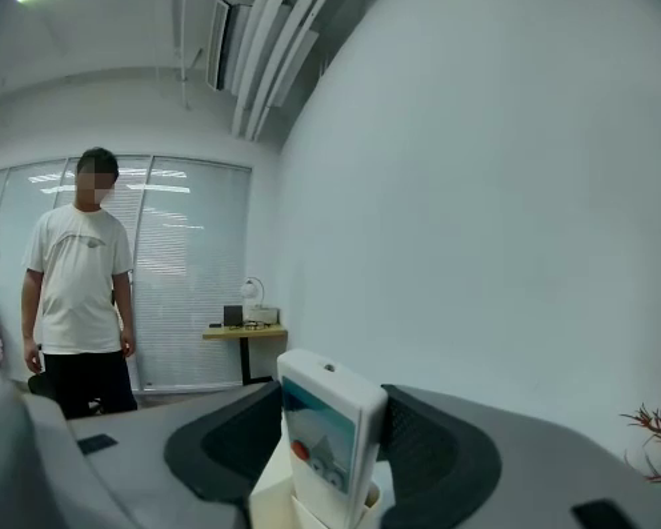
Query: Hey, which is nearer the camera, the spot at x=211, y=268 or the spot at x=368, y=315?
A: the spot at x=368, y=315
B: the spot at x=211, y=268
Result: A
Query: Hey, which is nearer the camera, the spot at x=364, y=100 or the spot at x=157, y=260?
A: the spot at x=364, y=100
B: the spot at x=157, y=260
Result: A
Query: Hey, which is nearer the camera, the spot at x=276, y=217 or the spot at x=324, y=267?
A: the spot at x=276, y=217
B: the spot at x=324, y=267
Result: B
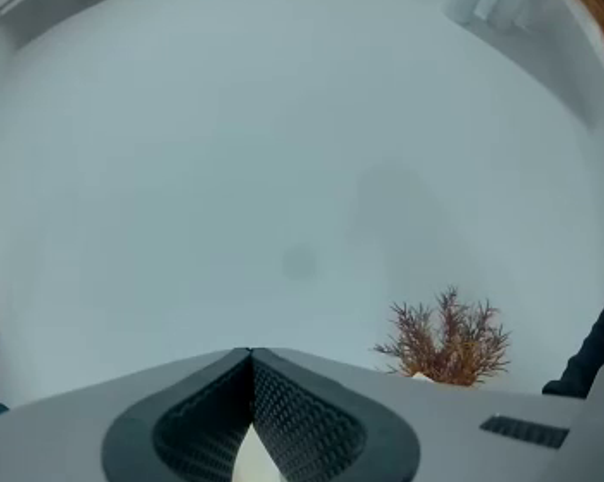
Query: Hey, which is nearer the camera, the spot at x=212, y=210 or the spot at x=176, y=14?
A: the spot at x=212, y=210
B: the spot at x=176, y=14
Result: A
